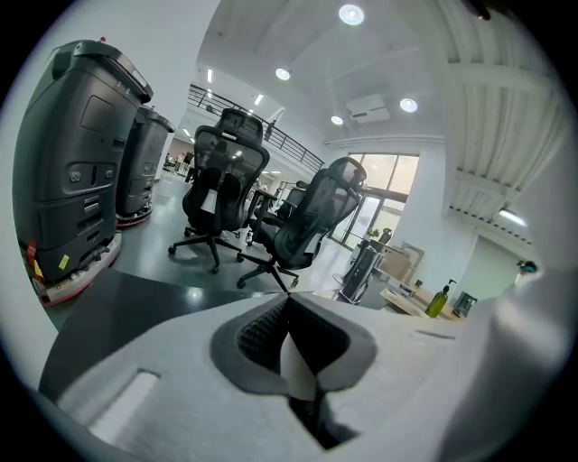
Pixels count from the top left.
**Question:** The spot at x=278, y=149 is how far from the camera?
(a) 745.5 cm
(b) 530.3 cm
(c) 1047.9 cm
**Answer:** b

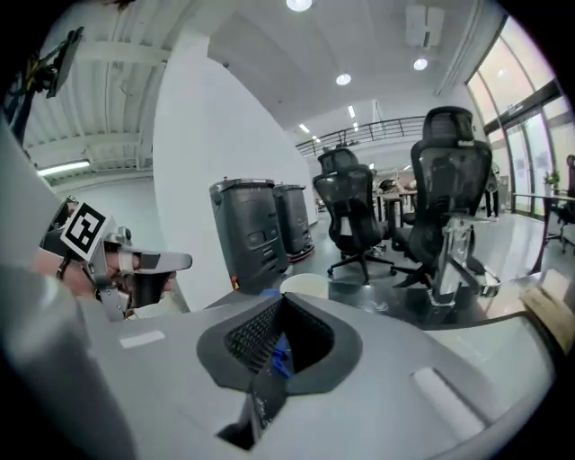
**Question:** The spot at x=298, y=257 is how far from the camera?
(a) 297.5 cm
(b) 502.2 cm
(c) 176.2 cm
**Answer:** c

